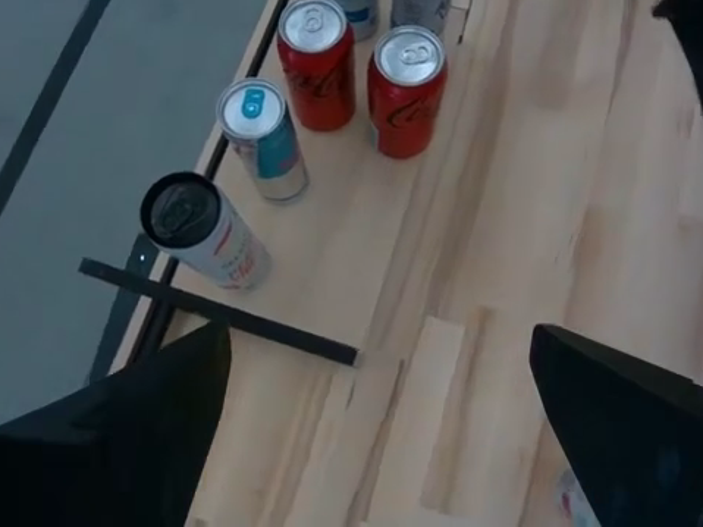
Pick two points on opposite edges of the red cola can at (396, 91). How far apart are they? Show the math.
Actual span ≈ 6.1 cm
Edge pixels: (369, 91), (442, 91)
Span in the image = 442 − 369 = 73 px
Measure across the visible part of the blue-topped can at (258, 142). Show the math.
Actual span ≈ 4.8 cm
Edge pixels: (237, 152), (293, 127)
Span in the image = √((293 − 237)² + (152 − 127)²) = 61 px
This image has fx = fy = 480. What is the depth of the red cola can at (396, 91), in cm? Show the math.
Depth = focal length × actual span / span in the image = 480 × 6.1 / 73 = 40.1 cm
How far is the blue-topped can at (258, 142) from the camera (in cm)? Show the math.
Depth = focal length × actual span / span in the image = 480 × 4.8 / 61 = 37.8 cm
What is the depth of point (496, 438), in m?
0.46
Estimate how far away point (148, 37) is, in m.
1.58
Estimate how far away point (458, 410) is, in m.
0.46
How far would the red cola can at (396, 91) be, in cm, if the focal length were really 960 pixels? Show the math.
Depth = focal length × actual span / span in the image = 960 × 6.1 / 73 = 80.2 cm
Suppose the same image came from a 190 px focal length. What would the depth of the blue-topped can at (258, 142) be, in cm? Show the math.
Depth = focal length × actual span / span in the image = 190 × 4.8 / 61 = 15.0 cm
